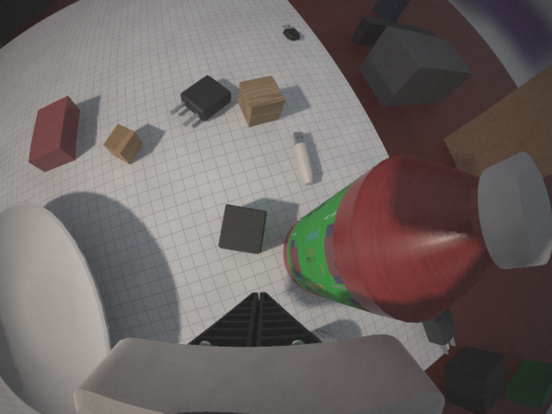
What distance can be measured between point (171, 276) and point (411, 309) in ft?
0.53

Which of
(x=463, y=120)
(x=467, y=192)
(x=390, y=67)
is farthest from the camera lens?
(x=463, y=120)

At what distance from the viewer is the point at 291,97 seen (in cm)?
22.2

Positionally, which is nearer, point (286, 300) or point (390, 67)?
point (286, 300)

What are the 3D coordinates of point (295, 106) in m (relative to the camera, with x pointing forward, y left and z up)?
(0.220, -0.019, 0.098)

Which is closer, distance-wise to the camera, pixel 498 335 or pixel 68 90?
pixel 68 90

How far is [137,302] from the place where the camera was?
156 millimetres

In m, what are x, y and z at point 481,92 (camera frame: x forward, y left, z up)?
(1.524, -1.973, 1.096)

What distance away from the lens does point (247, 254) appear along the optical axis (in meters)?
0.18

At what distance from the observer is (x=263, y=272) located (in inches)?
7.06

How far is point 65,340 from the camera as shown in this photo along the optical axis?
128 mm

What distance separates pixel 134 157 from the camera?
180 millimetres

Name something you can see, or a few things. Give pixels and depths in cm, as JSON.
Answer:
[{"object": "cube", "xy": [123, 143], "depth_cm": 16.0}, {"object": "charger", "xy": [203, 99], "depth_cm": 18.7}, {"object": "bottle", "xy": [420, 235], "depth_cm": 6.0}, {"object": "plug", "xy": [303, 159], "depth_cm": 19.4}, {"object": "bowl", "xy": [47, 310], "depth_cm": 13.0}, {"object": "block", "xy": [242, 229], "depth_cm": 15.6}]

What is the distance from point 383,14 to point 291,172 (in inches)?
84.78

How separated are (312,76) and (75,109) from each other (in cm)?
25.5

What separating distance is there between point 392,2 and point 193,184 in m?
2.15

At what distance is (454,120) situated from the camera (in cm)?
127.0

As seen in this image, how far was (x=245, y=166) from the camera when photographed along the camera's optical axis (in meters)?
0.20
